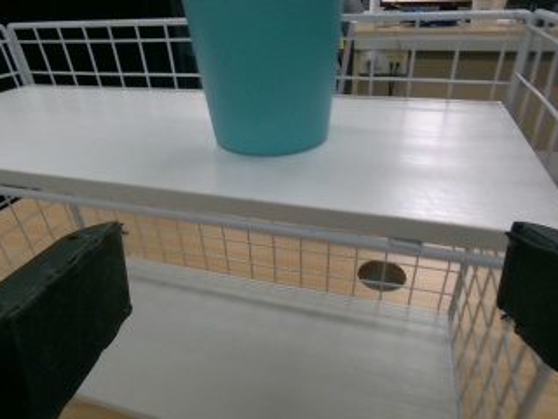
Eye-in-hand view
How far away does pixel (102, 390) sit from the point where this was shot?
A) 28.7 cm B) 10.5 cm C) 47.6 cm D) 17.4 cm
A

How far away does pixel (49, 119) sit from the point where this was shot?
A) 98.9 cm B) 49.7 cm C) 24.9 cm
C

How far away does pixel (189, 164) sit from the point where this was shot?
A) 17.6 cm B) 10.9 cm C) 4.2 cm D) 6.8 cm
A

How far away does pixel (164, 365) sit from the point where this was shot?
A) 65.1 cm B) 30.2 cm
B

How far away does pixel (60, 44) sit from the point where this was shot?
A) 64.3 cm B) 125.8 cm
B

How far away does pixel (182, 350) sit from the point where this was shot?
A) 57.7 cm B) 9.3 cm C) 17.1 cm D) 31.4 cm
D

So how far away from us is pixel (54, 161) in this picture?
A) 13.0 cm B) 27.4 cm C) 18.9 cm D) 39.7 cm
C

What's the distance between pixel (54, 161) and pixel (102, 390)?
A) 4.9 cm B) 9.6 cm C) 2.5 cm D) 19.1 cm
D

